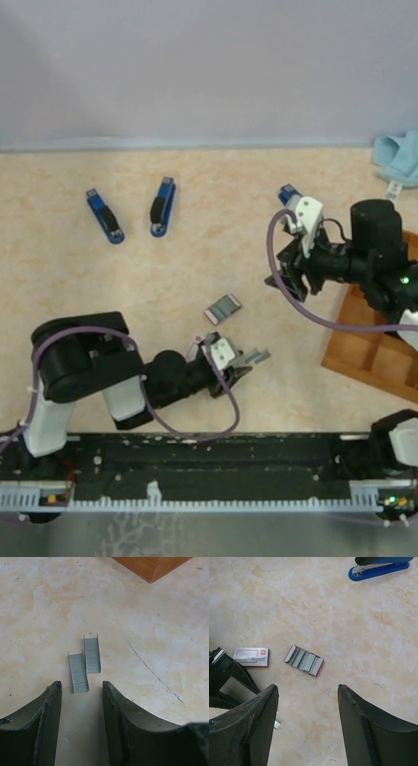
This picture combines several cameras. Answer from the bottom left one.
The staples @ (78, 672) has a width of 12mm.
